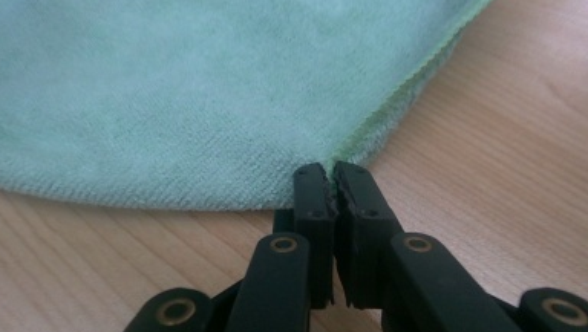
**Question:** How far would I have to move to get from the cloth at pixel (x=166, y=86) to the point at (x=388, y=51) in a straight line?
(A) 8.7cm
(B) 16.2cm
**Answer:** A

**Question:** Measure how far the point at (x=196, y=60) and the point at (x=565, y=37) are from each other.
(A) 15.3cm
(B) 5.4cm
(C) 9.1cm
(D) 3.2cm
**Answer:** A

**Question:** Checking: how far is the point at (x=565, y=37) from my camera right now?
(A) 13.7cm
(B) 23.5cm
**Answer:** A

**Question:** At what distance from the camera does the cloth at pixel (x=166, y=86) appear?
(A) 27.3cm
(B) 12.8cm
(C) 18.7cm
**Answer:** B

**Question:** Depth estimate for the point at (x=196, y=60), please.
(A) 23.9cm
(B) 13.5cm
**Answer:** B

